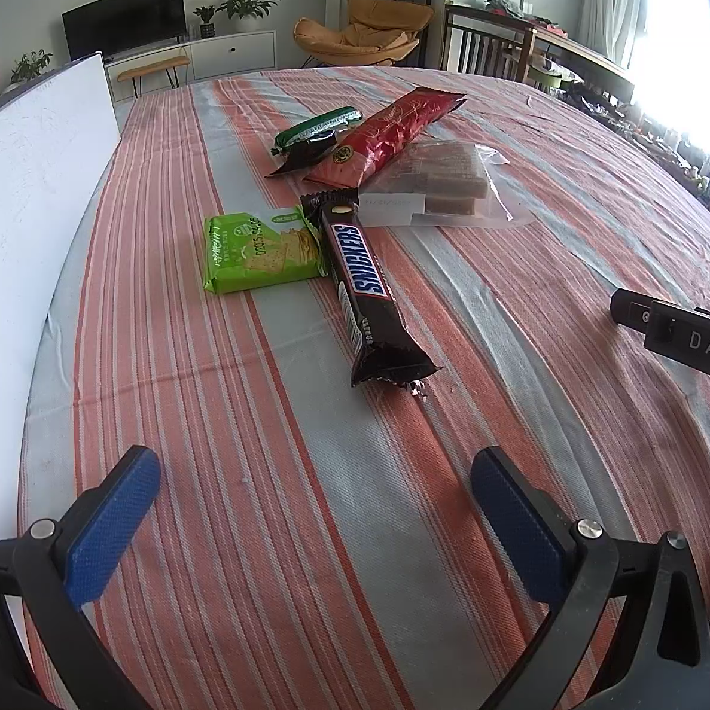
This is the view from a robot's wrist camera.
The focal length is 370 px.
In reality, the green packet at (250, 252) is 5 cm wide.
